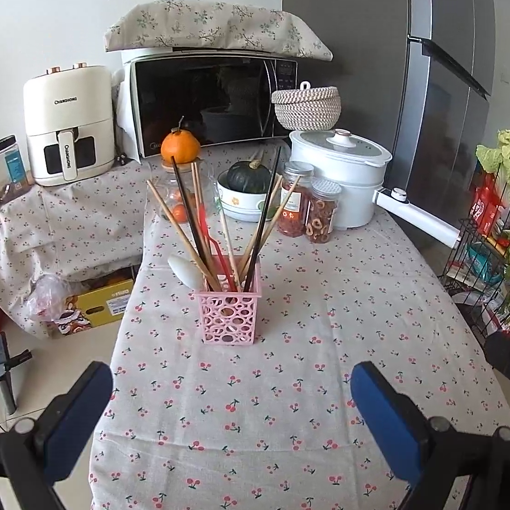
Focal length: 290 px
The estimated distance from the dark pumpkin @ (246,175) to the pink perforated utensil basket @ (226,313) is 0.35m.
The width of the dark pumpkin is 0.09m.
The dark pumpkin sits 0.56m from the camera.
